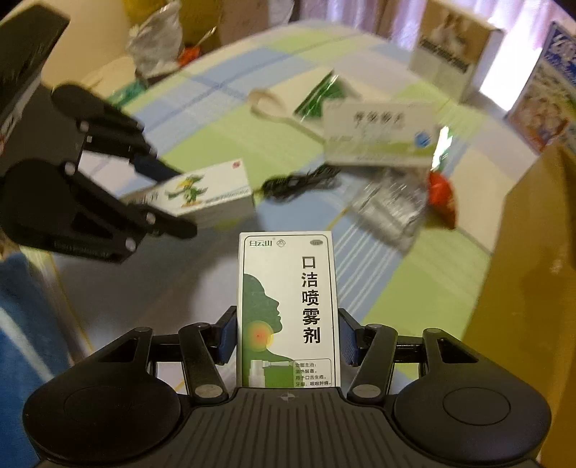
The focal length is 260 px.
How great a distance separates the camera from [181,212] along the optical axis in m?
0.192

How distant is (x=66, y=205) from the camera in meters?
0.103

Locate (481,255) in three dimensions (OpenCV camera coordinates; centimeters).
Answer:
(21.6, 0.7, 24.4)

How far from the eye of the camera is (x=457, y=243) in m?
0.250

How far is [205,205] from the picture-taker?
0.196m

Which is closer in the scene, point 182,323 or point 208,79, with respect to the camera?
point 182,323

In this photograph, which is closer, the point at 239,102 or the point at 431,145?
the point at 431,145

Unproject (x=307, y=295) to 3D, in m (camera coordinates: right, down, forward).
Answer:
(0.009, 0.021, 0.124)

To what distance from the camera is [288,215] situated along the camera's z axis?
258mm

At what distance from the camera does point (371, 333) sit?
0.094 metres

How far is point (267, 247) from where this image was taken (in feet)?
0.440

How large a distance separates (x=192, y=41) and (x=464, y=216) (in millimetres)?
1262

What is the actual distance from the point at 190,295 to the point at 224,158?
0.161 metres

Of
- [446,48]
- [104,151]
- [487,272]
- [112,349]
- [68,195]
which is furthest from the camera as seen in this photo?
[446,48]

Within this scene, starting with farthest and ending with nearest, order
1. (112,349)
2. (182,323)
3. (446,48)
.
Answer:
1. (446,48)
2. (182,323)
3. (112,349)

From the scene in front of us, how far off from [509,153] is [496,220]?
0.193 m

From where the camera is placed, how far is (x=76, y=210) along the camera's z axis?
0.352 ft

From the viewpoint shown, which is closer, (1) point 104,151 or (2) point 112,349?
(2) point 112,349

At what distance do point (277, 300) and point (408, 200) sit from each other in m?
0.194

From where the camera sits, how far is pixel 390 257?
0.792 feet

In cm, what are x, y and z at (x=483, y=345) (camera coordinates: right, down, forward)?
(14.9, 7.2, 15.5)

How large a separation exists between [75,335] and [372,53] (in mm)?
690

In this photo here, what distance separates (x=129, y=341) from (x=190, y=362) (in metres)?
0.025
